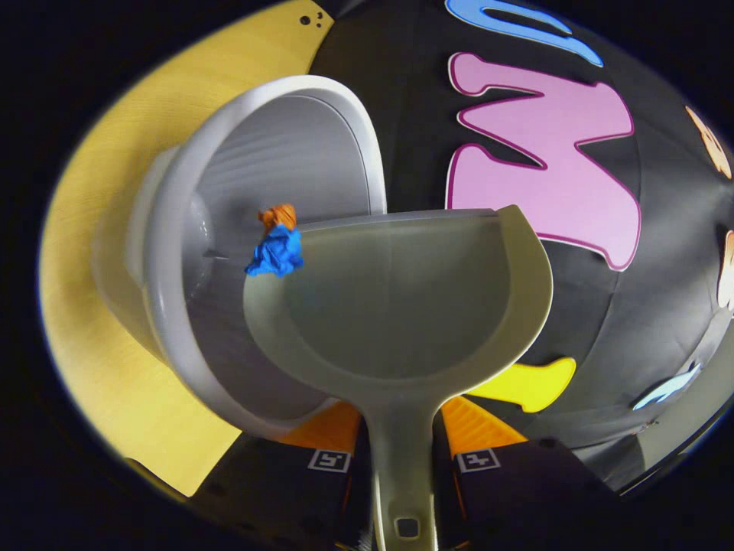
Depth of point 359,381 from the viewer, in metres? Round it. 0.13 m
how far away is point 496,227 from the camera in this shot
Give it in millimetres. 162 mm
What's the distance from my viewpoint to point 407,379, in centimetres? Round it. 13 cm
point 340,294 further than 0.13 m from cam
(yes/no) yes
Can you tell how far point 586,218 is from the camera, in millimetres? 217 mm
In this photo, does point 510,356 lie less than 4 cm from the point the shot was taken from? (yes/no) no
